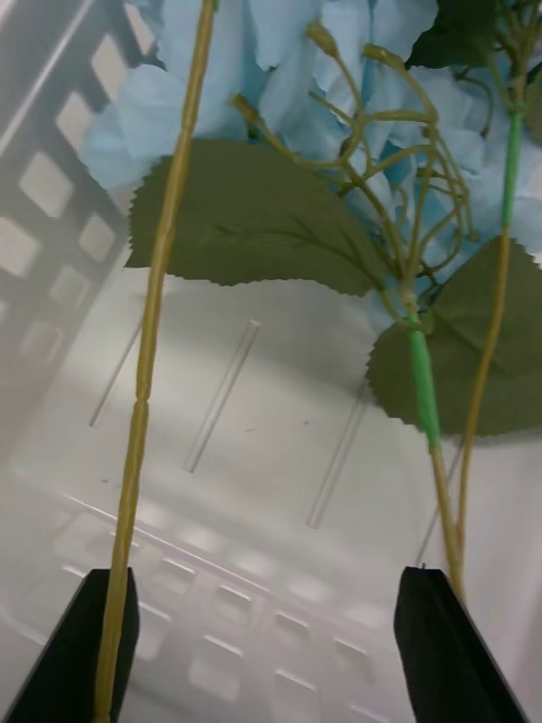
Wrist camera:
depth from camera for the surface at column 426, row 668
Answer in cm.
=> Its depth is about 9.5 cm.
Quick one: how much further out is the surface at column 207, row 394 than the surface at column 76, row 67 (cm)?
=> Estimated 5.6 cm.
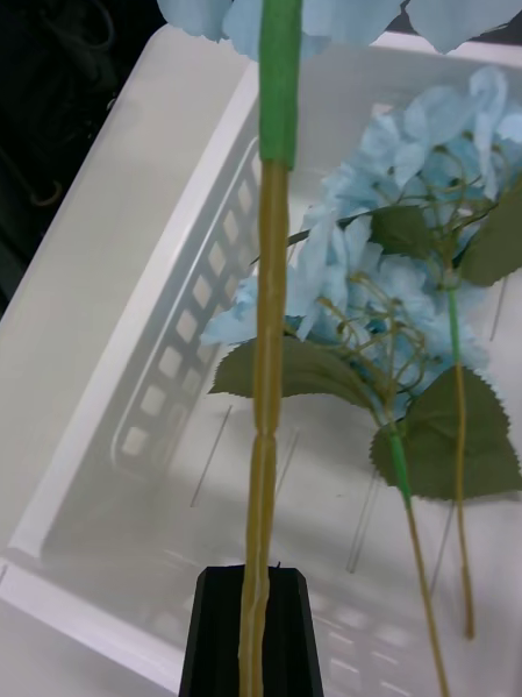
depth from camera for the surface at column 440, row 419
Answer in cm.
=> Its depth is about 27.3 cm.
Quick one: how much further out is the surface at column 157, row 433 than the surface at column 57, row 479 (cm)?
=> Estimated 7.1 cm.
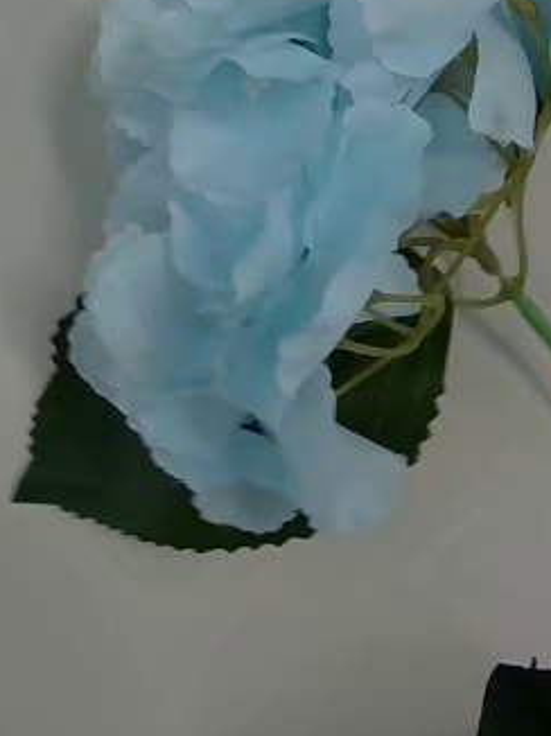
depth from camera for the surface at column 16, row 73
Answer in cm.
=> Its depth is about 19.5 cm.
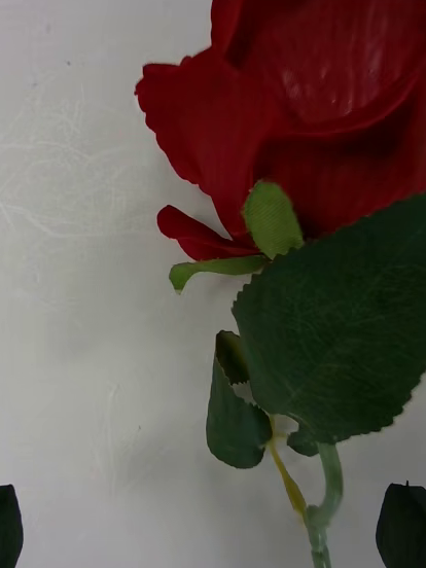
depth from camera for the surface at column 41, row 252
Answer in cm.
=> Its depth is about 14.5 cm.
